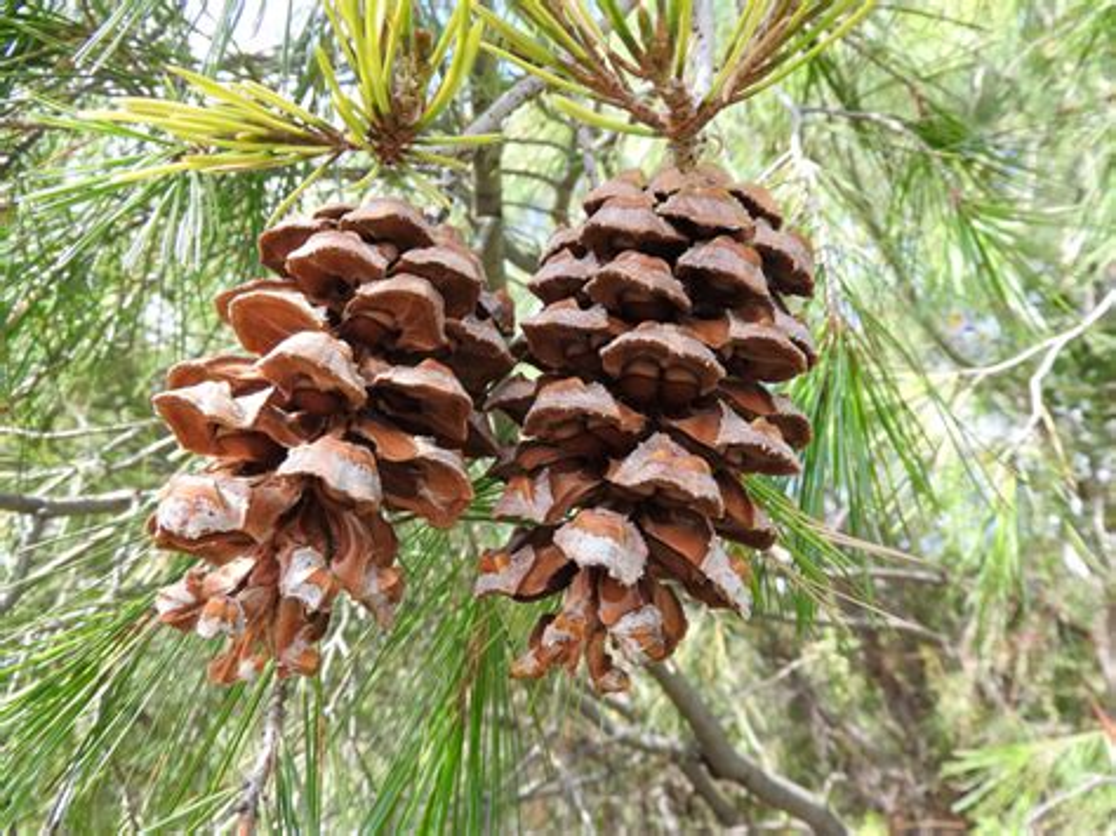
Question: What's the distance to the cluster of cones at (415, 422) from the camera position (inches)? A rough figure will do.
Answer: The depth of the cluster of cones at (415, 422) is 14 inches.

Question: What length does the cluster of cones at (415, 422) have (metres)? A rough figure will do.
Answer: From one end to the other, the cluster of cones at (415, 422) is roughly 0.17 metres.

